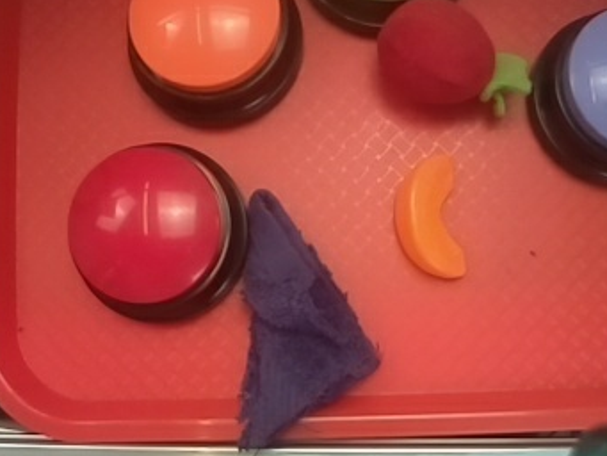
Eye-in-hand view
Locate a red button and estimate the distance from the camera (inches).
column 148, row 225, 10.4 inches
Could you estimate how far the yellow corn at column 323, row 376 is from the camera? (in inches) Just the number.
no yellow corn in view
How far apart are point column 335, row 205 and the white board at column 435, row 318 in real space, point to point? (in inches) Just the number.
white board not found
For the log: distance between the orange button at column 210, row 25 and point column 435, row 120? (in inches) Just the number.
4.5
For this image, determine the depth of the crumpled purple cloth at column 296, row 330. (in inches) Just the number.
10.4
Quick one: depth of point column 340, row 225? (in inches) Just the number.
11.4
